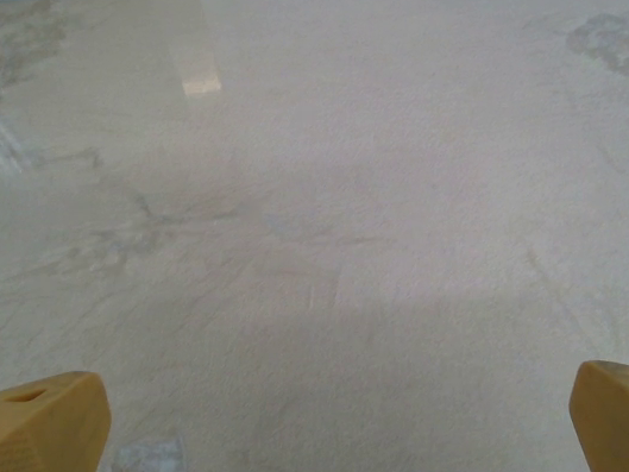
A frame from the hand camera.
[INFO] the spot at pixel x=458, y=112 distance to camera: 24 cm
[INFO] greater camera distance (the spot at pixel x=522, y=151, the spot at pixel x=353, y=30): the spot at pixel x=353, y=30
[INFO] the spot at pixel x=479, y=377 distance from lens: 16 cm
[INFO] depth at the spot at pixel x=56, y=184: 24 cm
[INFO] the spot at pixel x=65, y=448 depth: 8 cm
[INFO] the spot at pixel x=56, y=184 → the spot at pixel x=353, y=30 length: 20 cm
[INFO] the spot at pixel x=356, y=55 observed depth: 28 cm
